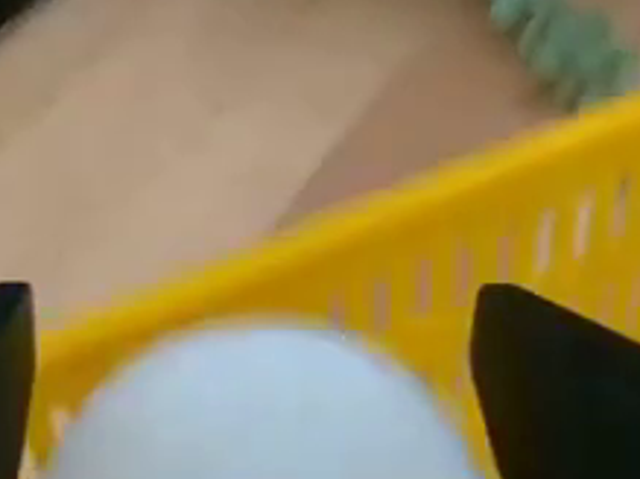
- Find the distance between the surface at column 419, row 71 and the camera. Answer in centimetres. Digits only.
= 23.1
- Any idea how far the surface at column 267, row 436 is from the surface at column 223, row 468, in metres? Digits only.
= 0.005
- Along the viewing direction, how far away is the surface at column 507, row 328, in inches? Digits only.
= 4.1
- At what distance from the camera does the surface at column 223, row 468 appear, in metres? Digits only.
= 0.086
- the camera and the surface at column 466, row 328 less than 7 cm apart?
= no
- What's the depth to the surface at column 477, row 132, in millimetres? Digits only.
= 218
